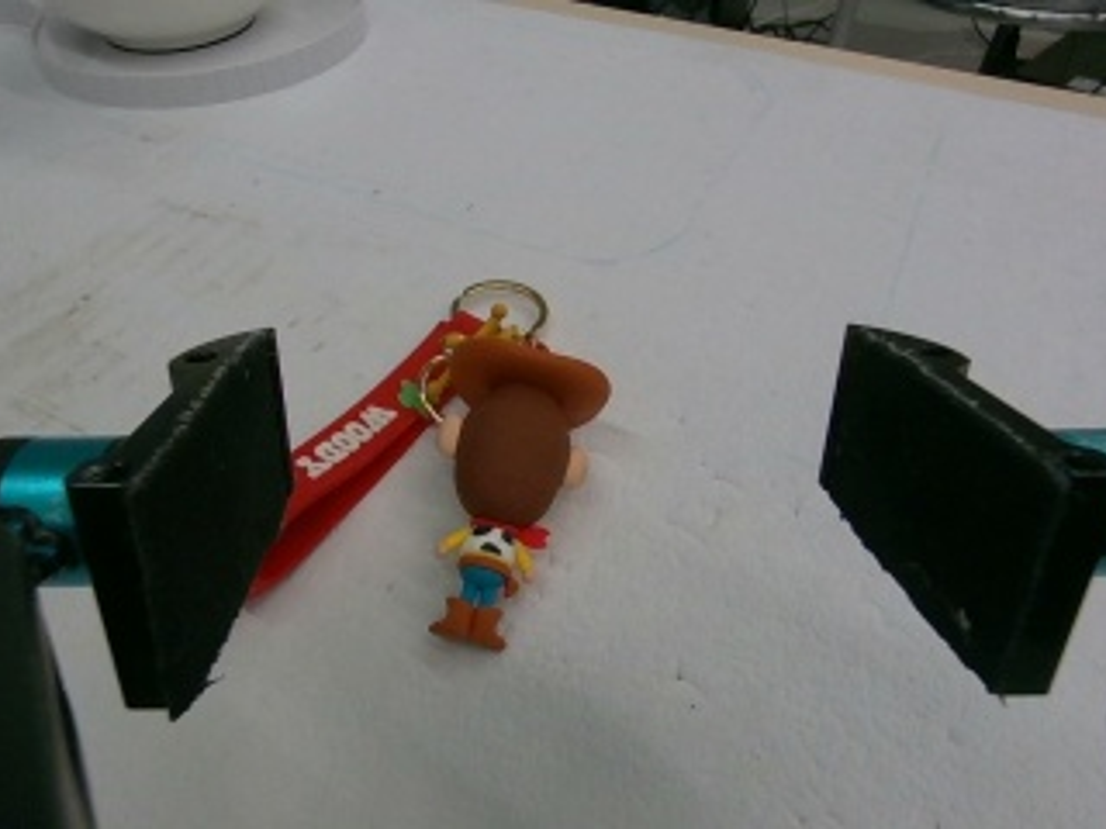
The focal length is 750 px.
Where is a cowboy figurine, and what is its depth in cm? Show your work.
Pixel: (537, 392)
Edge pixels: (455, 636), (537, 347)
Span in pixels = sqrt((537 - 455)**2 + (636 - 347)**2) = 300 px
Real span ~ 6.8 cm
Depth = focal length * real span / span in pixels = 750 * 6.8 / 300 = 17.0 cm
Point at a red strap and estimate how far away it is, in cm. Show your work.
Pixel: (357, 447)
Edge pixels: (332, 427), (382, 474)
Span in pixels = sqrt((382 - 332)**2 + (474 - 427)**2) = 69 px
Real span ~ 1.7 cm
Depth = focal length * real span / span in pixels = 750 * 1.7 / 69 = 18.5 cm
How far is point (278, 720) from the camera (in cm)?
14.9
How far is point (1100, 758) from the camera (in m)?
0.141
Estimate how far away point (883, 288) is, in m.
0.239
